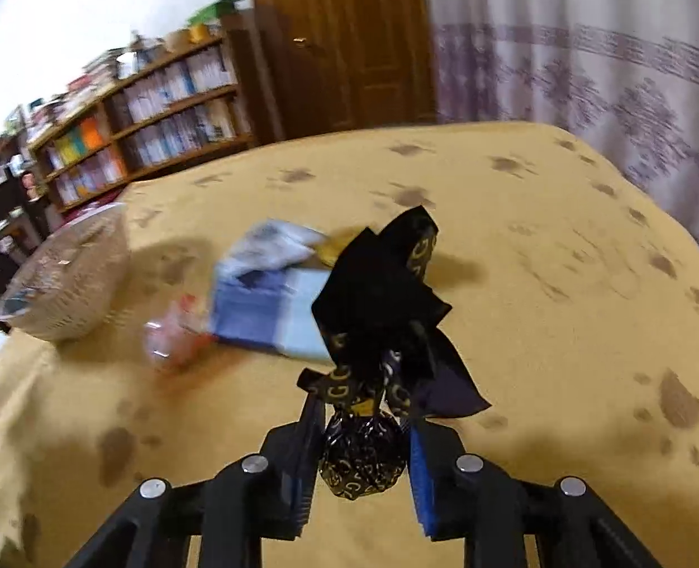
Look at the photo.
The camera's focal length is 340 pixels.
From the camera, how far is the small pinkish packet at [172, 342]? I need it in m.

around 0.21 metres

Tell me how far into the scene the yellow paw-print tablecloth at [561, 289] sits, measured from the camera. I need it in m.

around 0.21 metres

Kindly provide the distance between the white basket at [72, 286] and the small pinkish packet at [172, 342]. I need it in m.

around 0.12 metres

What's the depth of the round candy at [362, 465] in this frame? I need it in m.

around 0.10 metres

